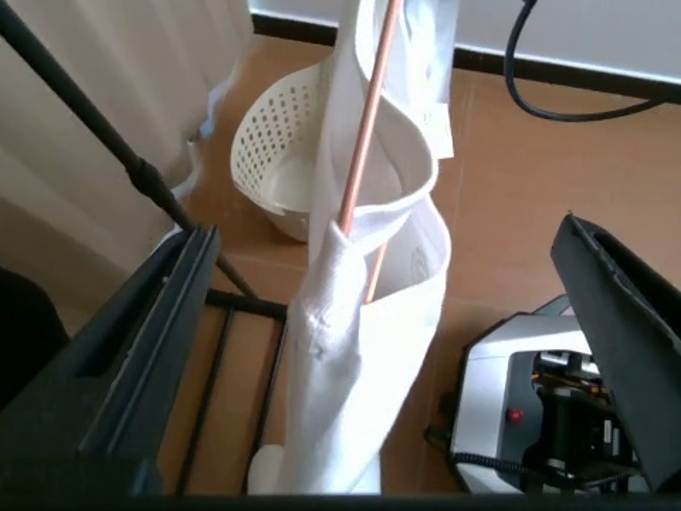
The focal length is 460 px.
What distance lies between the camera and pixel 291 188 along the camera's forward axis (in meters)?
1.403

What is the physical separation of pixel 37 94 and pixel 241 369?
0.798 m

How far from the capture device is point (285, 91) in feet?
3.961

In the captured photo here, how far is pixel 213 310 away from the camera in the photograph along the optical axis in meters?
1.296

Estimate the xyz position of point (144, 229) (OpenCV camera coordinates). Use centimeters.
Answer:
(-49.8, -6.7, 117.2)

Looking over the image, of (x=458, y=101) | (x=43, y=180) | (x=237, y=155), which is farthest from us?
(x=458, y=101)

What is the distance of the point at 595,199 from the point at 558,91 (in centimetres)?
37.5

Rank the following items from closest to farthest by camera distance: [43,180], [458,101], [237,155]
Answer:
[43,180]
[237,155]
[458,101]

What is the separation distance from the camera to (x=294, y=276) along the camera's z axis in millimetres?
1333

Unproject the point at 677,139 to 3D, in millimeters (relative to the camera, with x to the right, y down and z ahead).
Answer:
(1042, -358, 1379)

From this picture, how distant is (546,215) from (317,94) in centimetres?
75.5

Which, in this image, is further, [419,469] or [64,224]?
[419,469]

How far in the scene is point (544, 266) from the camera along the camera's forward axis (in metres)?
1.303

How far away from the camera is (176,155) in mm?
1282

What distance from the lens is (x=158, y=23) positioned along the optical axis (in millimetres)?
1034

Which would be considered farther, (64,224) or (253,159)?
(253,159)

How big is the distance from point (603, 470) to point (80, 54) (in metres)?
1.344

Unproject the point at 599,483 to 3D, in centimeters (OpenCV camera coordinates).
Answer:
(57.8, 50.9, 99.8)

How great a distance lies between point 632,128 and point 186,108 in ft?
4.404

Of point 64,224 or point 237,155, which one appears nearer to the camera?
point 64,224

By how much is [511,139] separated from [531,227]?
29.7cm

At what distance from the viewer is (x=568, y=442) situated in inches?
40.11

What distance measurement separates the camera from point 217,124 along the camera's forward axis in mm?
1519
